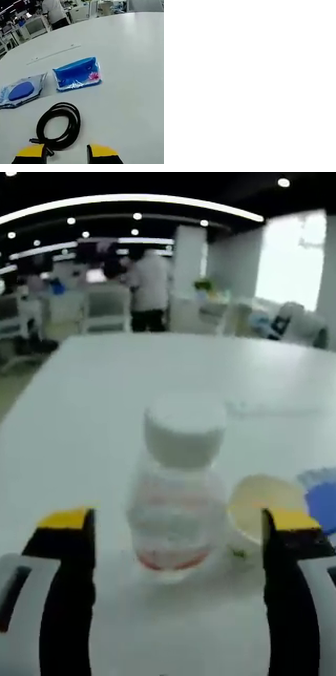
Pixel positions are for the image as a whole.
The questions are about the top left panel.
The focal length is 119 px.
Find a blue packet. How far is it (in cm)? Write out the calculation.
Pixel: (77, 73)
Opposite edges: (55, 79), (99, 69)
Apparent size = sqrt((99 - 55)^2 + (79 - 69)^2) = 45 px
Real size: about 13.2 cm
Depth = focal length * real size / apparent size = 119 * 13.2 / 45 = 34.9 cm
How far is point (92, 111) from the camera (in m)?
0.253
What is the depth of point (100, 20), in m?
0.801
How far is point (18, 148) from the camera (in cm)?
24.9
